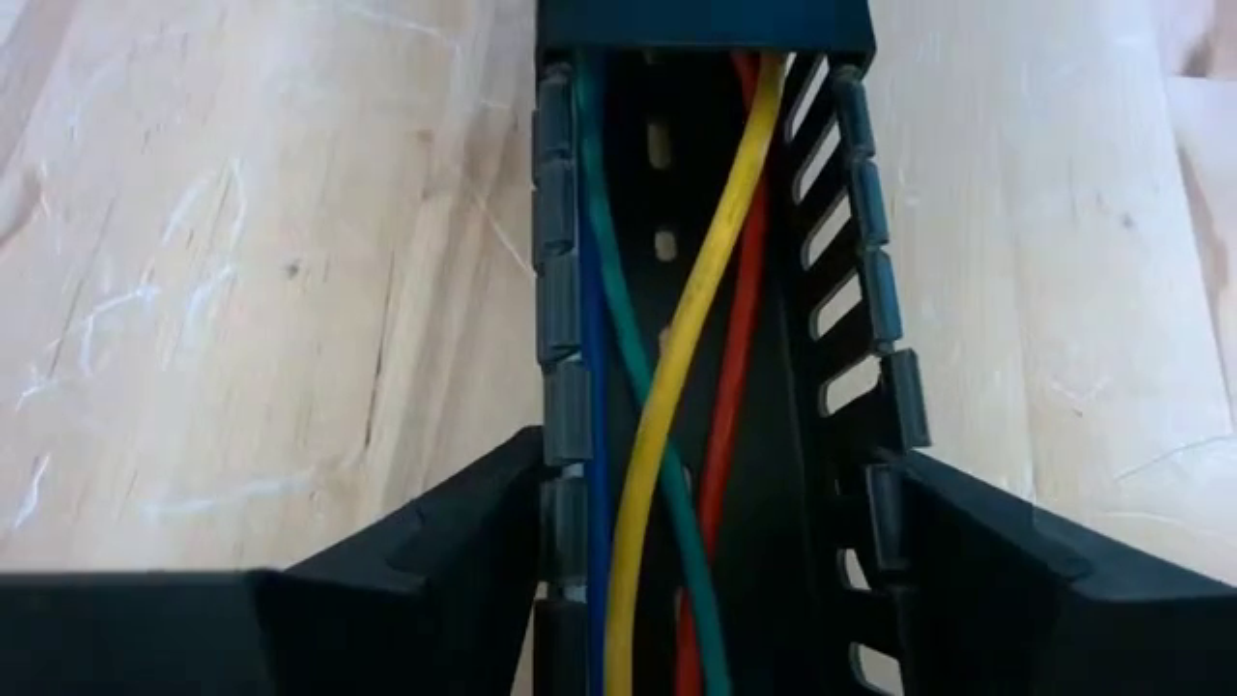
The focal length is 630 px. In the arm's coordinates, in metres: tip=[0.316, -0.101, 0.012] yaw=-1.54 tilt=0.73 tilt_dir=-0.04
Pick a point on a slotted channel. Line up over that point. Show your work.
Slotted channel: pixel (874, 312)
Going straight down, the gripper lands at: (682, 463)
Error right in the picture ≈ 0.023 m
Error up in the picture ≈ 0.015 m
Picture right, in the arm's axes = (cos(yaw), sin(yaw)) = (cos(-1.54), sin(-1.54)) = (0.031, -1.000)
Picture up, in the arm's axes = (-sin(yaw), cos(yaw)) = (1.000, 0.031)
Move = error right × picture right + error up × picture up = 0.023 × (0.031, -1.000) + 0.015 × (1.000, 0.031) = (0.016, -0.023) m
New position = tip + move = (0.316, -0.101) + (0.016, -0.023) = (0.332, -0.124) m
Length of the move = √(0.016² + (-0.023)²) = 0.028 m
Already lined up (within 0.02 m)? 0.028 ≥ 0.02, so no
